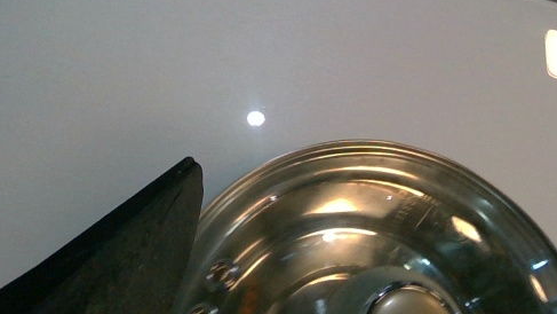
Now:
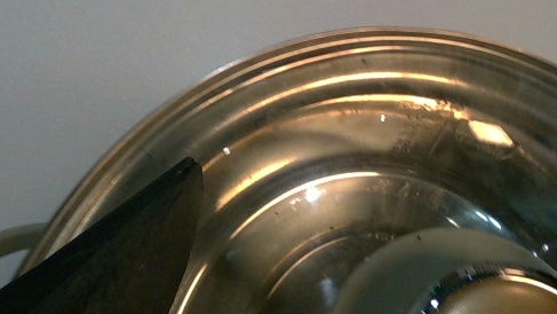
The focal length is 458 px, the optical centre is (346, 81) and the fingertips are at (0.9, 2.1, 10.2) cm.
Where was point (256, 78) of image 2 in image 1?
[313, 158]
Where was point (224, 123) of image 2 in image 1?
[285, 183]
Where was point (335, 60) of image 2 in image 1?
[364, 156]
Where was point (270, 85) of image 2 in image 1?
[320, 164]
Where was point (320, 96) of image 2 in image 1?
[349, 176]
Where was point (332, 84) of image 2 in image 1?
[358, 170]
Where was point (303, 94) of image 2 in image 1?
[339, 173]
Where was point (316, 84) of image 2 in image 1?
[349, 168]
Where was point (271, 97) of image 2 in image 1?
[319, 171]
